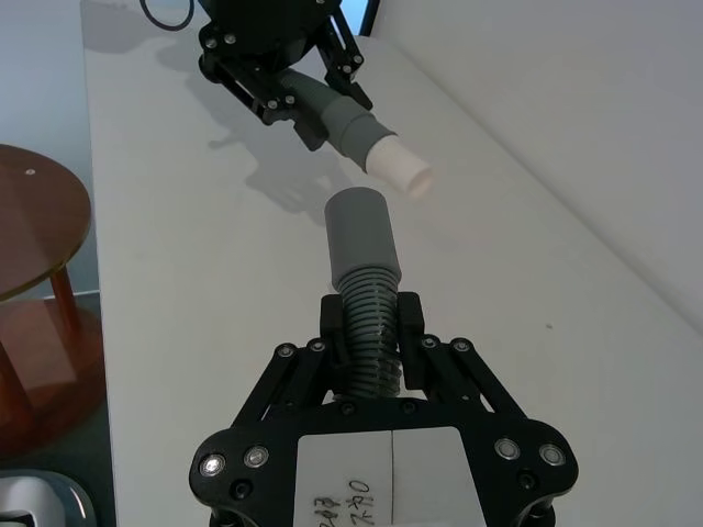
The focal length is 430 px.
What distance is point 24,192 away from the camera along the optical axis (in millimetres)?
678

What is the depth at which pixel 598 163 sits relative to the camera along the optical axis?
1.510 feet

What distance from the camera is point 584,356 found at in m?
0.320

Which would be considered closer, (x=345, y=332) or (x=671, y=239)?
(x=345, y=332)

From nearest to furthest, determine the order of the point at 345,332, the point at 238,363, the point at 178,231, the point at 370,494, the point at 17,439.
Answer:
the point at 370,494
the point at 345,332
the point at 238,363
the point at 178,231
the point at 17,439

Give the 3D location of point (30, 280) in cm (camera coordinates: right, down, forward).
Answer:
(-43.7, 2.3, 57.8)

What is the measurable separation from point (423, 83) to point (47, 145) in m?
0.746

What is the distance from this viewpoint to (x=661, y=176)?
40.8 cm

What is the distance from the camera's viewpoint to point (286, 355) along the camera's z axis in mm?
147

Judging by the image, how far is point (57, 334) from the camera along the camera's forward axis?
1038 millimetres

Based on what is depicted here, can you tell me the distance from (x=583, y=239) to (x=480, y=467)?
37.5cm

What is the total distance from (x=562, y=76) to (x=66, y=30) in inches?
30.43

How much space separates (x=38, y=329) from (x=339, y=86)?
3.712 feet

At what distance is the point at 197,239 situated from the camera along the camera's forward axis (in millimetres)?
336

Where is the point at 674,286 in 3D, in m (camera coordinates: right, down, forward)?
(0.306, 0.022, 0.407)

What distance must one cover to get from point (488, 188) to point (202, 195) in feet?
0.923

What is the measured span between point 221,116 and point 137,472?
35.5cm

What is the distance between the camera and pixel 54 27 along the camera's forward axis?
70.6cm

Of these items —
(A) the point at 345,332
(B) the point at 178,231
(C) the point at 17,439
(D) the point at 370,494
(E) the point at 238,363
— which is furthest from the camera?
(C) the point at 17,439

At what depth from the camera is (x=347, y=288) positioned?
0.558 feet

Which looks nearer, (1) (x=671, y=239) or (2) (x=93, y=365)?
(1) (x=671, y=239)

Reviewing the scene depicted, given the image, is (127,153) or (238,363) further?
(127,153)

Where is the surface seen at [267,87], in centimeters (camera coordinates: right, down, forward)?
(-4.4, -9.1, 22.1)
